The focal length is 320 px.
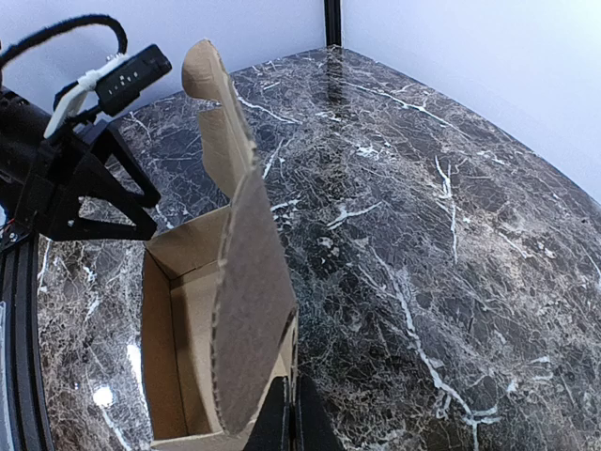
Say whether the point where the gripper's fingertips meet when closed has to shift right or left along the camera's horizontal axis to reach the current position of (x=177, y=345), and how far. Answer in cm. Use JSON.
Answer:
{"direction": "left", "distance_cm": 9.7}

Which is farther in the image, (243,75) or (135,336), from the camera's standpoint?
(243,75)

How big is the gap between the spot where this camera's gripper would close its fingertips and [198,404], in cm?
16.3

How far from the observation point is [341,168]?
39.0 cm

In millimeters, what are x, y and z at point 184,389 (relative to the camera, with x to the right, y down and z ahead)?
(-84, 129, 223)

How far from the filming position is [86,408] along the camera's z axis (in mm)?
217

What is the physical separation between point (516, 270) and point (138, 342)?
1.232 ft

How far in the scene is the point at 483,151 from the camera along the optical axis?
0.397 meters

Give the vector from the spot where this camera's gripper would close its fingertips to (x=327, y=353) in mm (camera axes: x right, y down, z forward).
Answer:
(29, 51, 152)

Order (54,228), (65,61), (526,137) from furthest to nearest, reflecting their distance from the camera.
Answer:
(65,61) > (526,137) > (54,228)

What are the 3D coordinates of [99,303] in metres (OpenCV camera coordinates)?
(-0.201, 0.081, 0.290)

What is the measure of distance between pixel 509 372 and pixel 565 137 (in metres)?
0.376

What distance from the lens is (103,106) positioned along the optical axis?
7.06 inches

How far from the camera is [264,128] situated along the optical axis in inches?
18.34

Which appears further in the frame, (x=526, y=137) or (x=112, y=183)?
(x=526, y=137)

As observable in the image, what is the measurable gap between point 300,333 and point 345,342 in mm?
38

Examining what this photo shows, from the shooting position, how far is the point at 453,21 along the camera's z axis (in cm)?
43.9

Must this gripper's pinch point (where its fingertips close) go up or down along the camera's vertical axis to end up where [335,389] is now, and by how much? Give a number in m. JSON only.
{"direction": "down", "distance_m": 0.074}

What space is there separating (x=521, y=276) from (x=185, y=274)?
337 mm

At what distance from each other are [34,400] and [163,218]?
257 millimetres

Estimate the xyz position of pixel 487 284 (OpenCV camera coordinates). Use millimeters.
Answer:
(189, 56, 268)

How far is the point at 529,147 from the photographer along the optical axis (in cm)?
39.9

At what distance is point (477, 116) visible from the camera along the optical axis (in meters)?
0.458

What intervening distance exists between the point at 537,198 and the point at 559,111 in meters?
0.162

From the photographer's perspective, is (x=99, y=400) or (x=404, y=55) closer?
(x=99, y=400)

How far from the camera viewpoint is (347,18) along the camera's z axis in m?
0.670

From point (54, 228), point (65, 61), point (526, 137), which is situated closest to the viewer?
point (54, 228)
